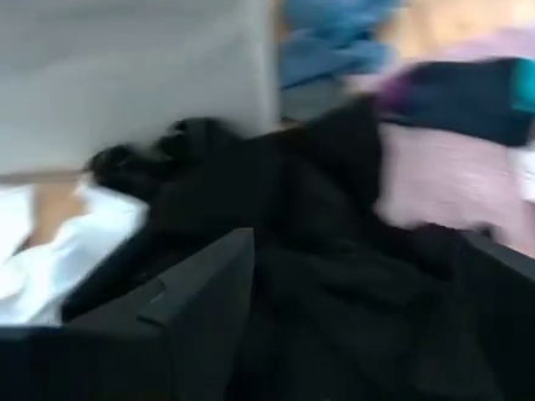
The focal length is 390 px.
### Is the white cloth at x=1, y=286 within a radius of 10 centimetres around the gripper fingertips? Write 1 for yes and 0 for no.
0

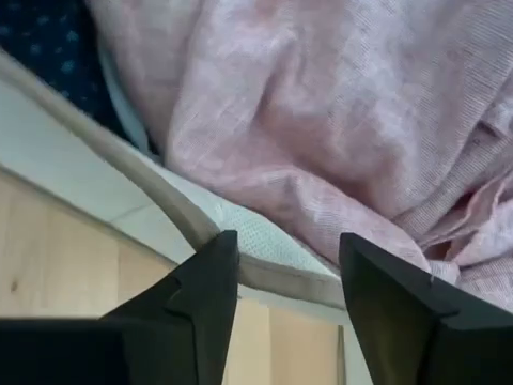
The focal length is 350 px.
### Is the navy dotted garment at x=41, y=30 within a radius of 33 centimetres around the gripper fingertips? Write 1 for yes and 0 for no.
1

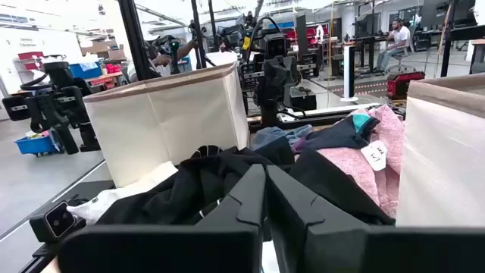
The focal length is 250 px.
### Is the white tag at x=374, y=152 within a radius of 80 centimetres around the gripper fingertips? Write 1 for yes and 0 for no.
1

